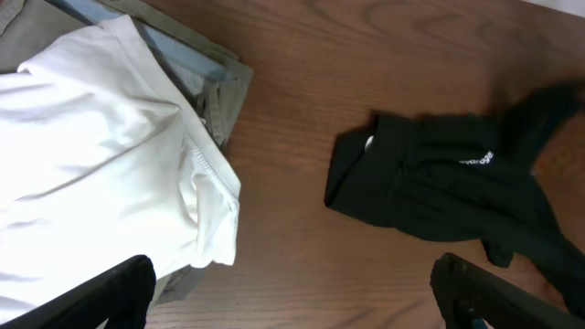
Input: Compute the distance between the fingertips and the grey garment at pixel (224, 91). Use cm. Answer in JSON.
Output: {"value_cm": 21.2}
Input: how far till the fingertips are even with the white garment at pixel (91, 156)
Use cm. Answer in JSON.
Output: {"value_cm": 13.5}
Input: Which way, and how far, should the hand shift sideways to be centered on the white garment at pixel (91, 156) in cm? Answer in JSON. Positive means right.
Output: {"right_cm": -15.6}
